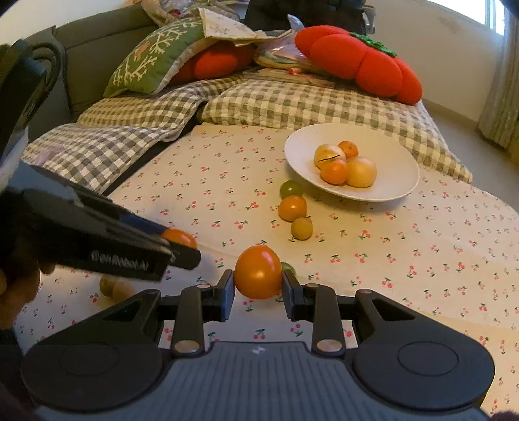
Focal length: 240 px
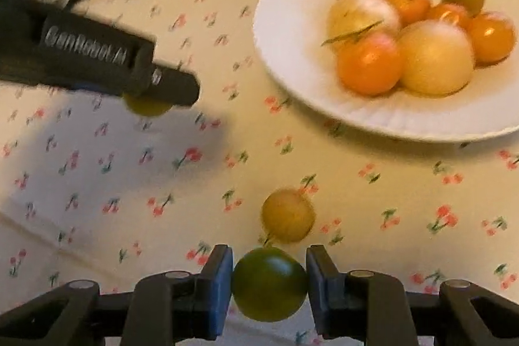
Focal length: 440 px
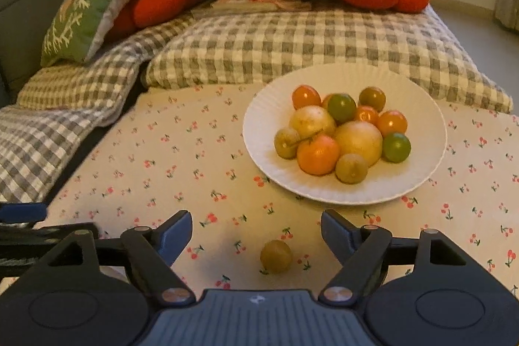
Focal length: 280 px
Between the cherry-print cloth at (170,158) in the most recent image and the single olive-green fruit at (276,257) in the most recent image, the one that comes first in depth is the single olive-green fruit.
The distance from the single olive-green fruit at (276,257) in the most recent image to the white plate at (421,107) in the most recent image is 22 centimetres.
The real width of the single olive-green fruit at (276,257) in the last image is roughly 3 centimetres.
